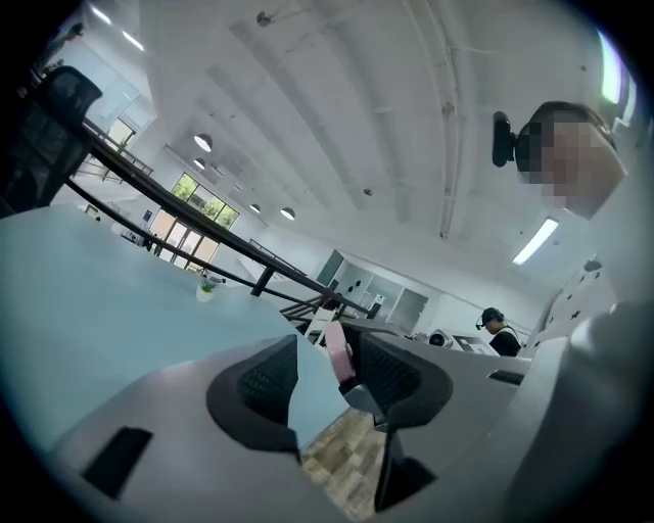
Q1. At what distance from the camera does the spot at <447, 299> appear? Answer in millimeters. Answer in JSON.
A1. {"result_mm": 2917}

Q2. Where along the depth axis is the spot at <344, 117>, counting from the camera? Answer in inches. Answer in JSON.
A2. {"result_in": 88.5}

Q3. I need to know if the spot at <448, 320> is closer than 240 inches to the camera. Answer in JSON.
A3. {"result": true}

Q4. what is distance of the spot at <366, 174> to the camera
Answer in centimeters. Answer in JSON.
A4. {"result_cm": 339.2}

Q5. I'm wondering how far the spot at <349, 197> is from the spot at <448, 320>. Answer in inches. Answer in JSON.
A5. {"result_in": 162.6}

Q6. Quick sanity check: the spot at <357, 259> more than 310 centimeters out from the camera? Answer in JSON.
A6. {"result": true}

